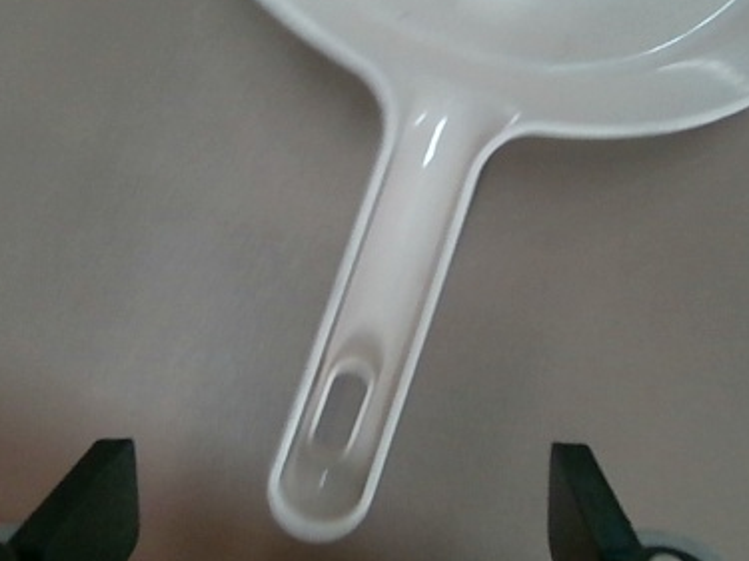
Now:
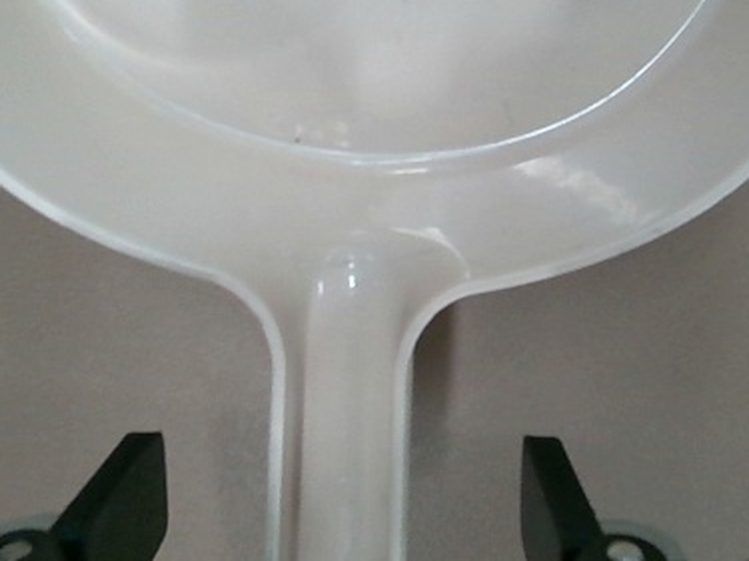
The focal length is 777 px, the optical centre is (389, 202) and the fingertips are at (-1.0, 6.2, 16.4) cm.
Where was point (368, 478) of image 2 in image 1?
[415, 259]
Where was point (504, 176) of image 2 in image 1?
[557, 81]
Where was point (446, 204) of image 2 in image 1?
[513, 84]
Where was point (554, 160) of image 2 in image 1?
[595, 84]
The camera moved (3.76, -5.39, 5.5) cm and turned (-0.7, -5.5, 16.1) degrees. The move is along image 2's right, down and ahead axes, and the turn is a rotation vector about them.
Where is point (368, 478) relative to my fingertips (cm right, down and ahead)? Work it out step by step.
Same point in image 1: (415, 259)
Lens distortion: small
Corrected for the turn = (415, 259) rotated by (0.7, 5.5, -16.1) degrees = (503, 230)
Parallax in y = 230 - 478 = -248 px
Pixels from centre = 230 - 202 = 28 px
Depth = (focal length * move down - pixels from centre * move ahead) / parallax = (777 * (-5.39) - 28 * 5.5) / (-248) = (-4188.03 - 154) / (-248) = -4342.03 / (-248) = 17.5 cm
Right of the camera = (x - centre x) * depth / focal length = (368 - 389) * 17.5 / 777 = -0.5 cm
Down from the camera = (y - centre y) * depth / focal length = (478 - 202) * 17.5 / 777 = 6.2 cm
From the fingertips = (right, down, depth) - fingertips = (-0.5, 6.2, 17.5) - (-1.0, 6.2, 16.4) = (0.5, 0.0, 1.1) cm
Between the fingers? maybe
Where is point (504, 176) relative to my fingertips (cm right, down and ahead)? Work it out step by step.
Same point in image 1: (557, 81)
Lens distortion: small
Corrected for the turn = (557, 81) rotated by (0.7, 5.5, -16.1) degrees = (593, 15)
Parallax in y = 15 - 176 = -161 px
Pixels from centre = 15 - 202 = -187 px
Depth = (focal length * move down - pixels from centre * move ahead) / parallax = (777 * (-5.39) - (-187) * 5.5) / (-161) = (-4188.03 - (-1028.5)) / (-161) = -3159.53 / (-161) = 19.6 cm
Right of the camera = (x - centre x) * depth / focal length = (504 - 389) * 19.6 / 777 = 2.9 cm
Down from the camera = (y - centre y) * depth / focal length = (176 - 202) * 19.6 / 777 = -0.7 cm
From the fingertips = (right, down, depth) - fingertips = (2.9, -0.7, 19.6) - (-1.0, 6.2, 16.4) = (3.9, -6.9, 3.2) cm
Between the fingers? no
